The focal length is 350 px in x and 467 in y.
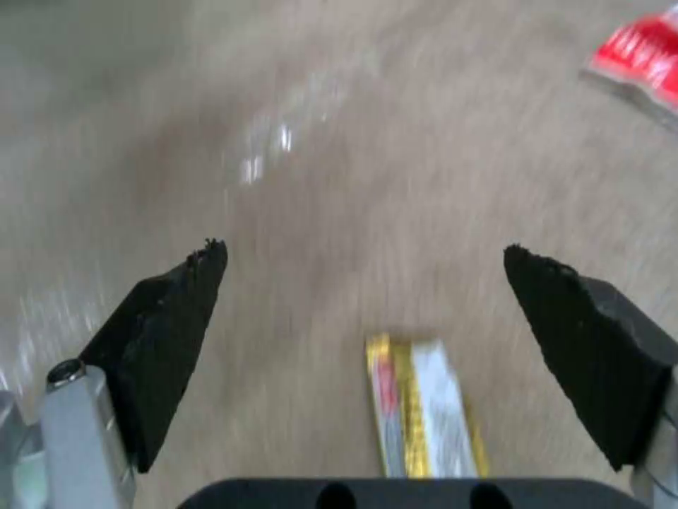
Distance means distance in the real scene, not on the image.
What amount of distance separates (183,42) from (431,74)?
0.323 metres

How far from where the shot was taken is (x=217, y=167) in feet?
1.137

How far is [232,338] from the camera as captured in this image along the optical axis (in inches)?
10.41

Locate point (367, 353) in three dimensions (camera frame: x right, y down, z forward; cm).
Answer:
(2.1, 5.6, 26.3)

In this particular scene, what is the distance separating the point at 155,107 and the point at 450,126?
33.6cm

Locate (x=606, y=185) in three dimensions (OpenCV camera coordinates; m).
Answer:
(0.287, -0.057, 0.368)

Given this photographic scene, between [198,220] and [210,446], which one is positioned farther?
[198,220]

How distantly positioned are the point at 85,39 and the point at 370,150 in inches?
15.13

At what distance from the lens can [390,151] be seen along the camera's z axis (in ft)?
1.222

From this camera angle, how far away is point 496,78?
1.485 ft

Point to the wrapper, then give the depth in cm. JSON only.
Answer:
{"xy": [423, 411], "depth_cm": 23.0}

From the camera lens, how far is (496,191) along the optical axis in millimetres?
353

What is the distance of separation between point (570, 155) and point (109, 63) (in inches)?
21.63

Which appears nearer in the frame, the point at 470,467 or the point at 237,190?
the point at 470,467

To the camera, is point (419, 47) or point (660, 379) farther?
point (419, 47)

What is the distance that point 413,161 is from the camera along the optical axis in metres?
0.367

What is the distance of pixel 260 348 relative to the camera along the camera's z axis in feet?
0.859

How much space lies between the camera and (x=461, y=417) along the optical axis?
228 mm
